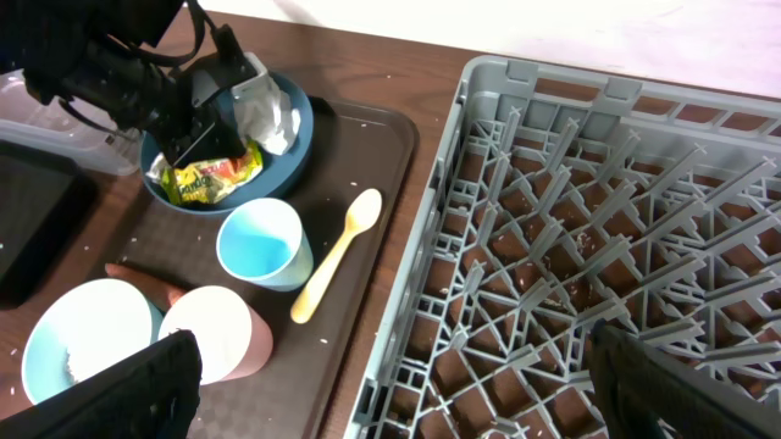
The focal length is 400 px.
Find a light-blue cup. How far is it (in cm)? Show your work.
Position in the image: (264, 250)
Endpoints: (221, 227), (311, 255)
Span in pixels = sqrt((311 - 221)**2 + (255 - 227)**2) = 94 px
True span ~ 8.3 cm
Distance from the camera = focal length * true span / span in pixels = 400 * 8.3 / 94 = 35.3 cm
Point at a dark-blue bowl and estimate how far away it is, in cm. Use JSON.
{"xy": [283, 166], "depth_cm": 46.0}
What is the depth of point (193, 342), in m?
0.094
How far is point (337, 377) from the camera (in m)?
0.368
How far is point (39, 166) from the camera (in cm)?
50.6
